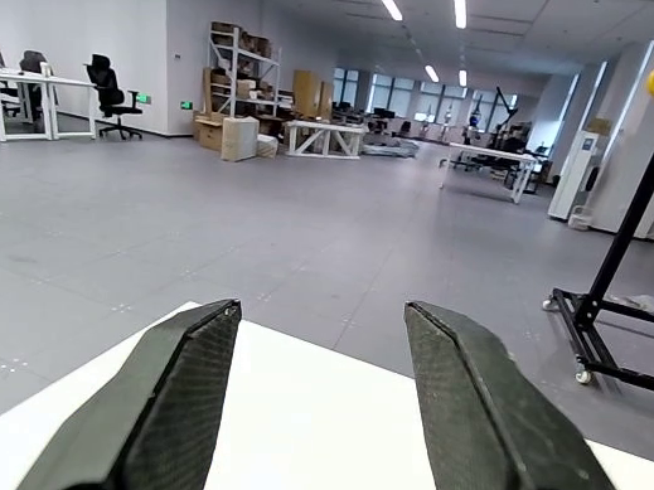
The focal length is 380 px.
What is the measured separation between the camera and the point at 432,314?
84 millimetres

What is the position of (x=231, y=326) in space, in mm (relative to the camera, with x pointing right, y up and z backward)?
(-24, -20, -93)

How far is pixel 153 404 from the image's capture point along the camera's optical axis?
0.192ft

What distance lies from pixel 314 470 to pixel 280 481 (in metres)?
0.032

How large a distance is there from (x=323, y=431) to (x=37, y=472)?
0.360 m

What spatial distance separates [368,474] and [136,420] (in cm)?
33.8

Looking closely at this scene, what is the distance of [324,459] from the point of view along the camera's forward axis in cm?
34.0

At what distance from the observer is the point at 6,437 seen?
12.46 inches

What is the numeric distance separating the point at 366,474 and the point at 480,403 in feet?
1.078

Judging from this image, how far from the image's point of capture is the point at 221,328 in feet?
0.282

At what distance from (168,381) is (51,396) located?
1.326 feet

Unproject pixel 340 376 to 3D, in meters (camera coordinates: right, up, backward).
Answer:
(0.017, -0.160, -0.453)

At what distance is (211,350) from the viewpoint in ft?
0.265

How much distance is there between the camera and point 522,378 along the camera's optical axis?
0.209 feet

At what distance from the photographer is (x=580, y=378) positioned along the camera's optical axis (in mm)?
1857

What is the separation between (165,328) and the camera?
7.6 centimetres

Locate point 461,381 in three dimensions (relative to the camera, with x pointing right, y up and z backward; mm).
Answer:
(24, -25, -67)
